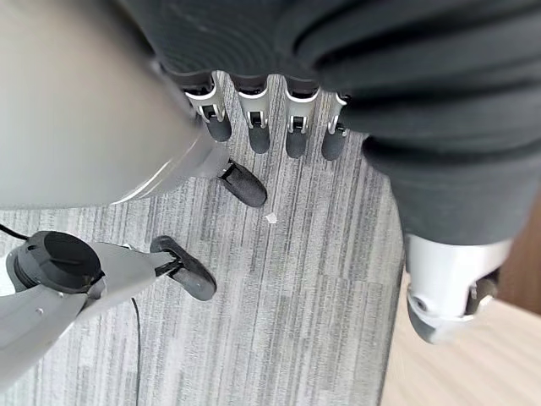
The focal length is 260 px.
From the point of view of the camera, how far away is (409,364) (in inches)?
20.60

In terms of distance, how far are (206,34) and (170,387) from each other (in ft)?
2.489

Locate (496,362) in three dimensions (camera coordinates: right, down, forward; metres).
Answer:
(0.273, 0.179, 0.325)

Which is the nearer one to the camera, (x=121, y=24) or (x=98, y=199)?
(x=121, y=24)

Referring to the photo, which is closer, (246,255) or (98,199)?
(98,199)

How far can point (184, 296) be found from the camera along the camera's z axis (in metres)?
0.625

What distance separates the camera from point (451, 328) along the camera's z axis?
12.9 cm

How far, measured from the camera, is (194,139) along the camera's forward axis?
21.9cm

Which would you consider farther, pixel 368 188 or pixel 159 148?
pixel 368 188

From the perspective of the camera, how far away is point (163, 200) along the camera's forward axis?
0.615 meters

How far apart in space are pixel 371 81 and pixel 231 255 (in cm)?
58.5

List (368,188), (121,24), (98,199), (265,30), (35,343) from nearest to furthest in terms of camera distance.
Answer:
(265,30) < (121,24) < (98,199) < (35,343) < (368,188)

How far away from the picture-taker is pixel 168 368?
0.629 m

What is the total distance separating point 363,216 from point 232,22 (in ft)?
1.941

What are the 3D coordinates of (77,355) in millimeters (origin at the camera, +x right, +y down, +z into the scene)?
(-474, 330, 632)

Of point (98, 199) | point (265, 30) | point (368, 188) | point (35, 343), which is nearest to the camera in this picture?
point (265, 30)

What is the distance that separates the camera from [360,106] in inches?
3.01

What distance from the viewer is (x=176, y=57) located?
7.6 cm

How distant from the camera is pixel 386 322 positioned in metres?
0.621

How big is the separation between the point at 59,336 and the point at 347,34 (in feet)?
1.088

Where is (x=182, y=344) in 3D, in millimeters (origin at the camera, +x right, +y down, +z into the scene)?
(-222, 300, 628)

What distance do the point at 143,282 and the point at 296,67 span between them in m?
0.424

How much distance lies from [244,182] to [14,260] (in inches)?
15.14
